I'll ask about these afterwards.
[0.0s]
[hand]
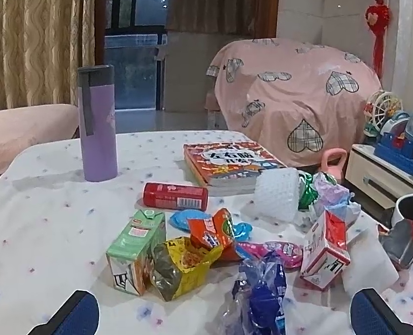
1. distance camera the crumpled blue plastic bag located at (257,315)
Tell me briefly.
Approximately 7.7 inches.
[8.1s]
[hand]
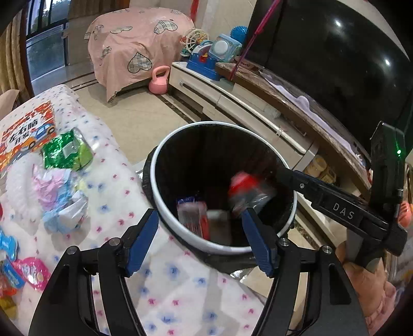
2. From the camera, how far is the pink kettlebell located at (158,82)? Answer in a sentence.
That's 47.1 inches.
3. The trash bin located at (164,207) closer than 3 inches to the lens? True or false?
false
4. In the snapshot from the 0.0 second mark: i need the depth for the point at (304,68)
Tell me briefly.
Looks like 71.2 inches.
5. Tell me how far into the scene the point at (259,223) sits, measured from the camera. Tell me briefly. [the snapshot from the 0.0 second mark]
About 15.9 inches.
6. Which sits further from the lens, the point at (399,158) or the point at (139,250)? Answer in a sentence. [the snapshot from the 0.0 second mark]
The point at (399,158) is farther.
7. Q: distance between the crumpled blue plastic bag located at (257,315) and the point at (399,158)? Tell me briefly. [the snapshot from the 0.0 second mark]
Around 52.3 inches, point to point.
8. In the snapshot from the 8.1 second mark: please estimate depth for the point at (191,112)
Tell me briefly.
Around 47.1 inches.
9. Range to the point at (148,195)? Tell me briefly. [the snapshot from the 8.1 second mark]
Close to 7.3 inches.
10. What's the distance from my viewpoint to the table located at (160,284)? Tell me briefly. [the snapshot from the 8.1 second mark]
Roughly 5.0 inches.
